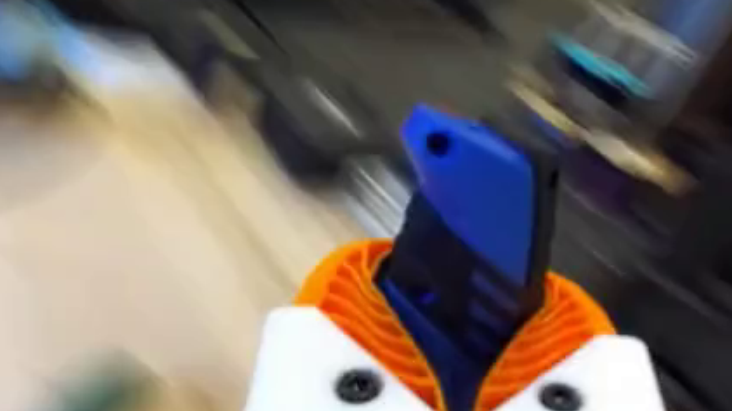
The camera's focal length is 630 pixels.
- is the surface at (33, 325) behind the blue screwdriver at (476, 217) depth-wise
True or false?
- true
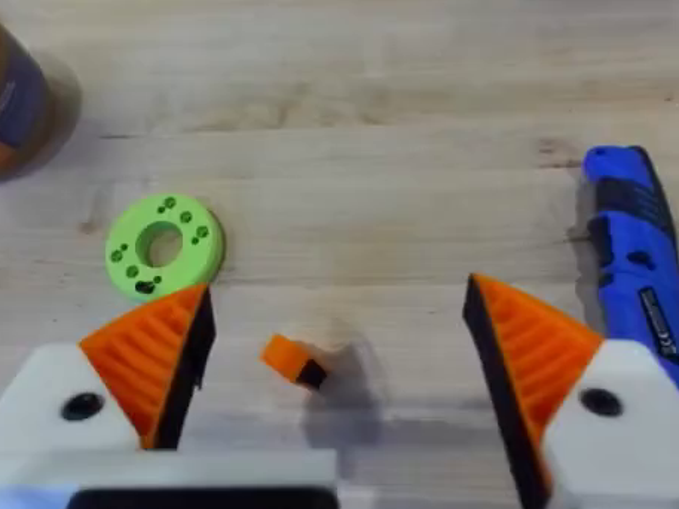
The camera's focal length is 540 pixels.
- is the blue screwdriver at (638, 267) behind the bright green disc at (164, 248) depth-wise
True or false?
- false
